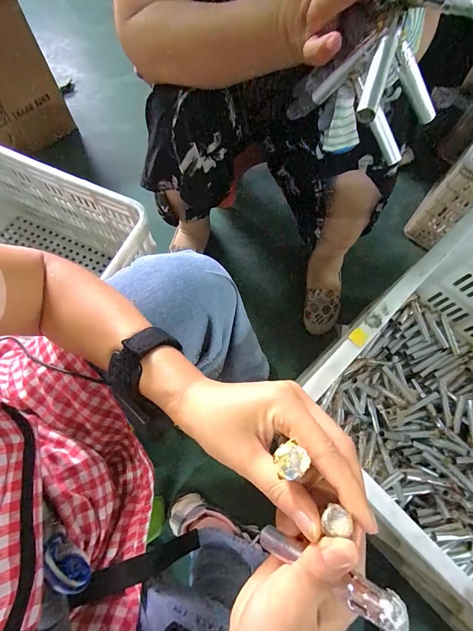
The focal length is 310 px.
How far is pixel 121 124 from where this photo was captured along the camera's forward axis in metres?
1.035

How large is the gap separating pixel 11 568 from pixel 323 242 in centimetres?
66.5

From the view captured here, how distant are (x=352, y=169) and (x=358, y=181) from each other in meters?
0.023

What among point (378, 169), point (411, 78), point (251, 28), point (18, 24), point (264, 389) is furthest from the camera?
point (18, 24)

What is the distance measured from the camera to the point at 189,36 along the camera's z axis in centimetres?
36.6

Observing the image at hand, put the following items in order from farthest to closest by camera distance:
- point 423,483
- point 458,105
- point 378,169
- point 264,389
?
point 458,105 > point 423,483 > point 378,169 > point 264,389

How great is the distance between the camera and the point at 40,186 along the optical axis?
26.09 inches

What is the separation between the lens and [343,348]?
1.249 feet

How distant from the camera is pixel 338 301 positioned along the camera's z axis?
77.6 centimetres

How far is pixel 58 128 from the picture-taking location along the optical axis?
3.188 feet

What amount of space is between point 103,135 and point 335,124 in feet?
3.130

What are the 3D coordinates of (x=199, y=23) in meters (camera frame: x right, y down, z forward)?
(-0.043, -0.341, 0.360)

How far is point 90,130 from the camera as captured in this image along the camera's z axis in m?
1.028

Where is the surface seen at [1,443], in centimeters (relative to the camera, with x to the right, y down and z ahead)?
(-17.4, 9.5, 22.9)

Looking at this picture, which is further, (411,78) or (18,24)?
(18,24)

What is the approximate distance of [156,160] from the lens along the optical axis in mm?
464

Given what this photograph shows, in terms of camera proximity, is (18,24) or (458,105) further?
(458,105)

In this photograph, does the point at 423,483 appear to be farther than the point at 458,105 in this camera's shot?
No

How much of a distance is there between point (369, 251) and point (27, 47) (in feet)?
3.561

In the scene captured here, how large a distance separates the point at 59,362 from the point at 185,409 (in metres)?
0.212

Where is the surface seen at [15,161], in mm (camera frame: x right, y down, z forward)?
(-438, -304, 610)

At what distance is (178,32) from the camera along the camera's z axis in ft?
1.223

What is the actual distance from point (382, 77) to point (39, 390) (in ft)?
1.471
